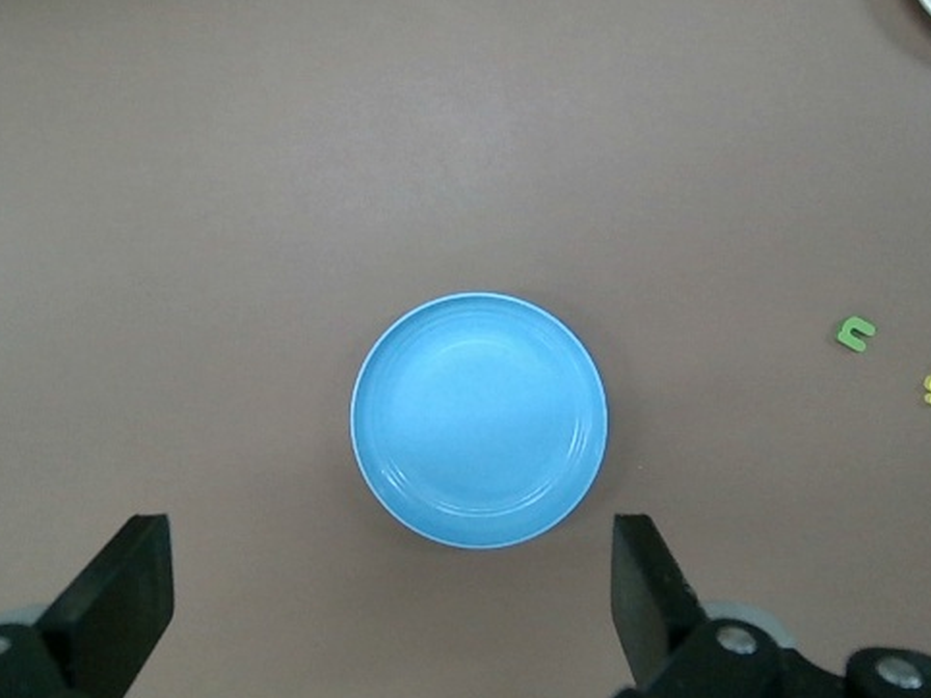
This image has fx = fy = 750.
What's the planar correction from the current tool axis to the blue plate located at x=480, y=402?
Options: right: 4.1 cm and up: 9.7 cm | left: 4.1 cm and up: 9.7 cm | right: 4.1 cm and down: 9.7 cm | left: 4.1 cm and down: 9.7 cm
right: 4.1 cm and down: 9.7 cm
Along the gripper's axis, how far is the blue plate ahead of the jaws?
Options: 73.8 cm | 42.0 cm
42.0 cm
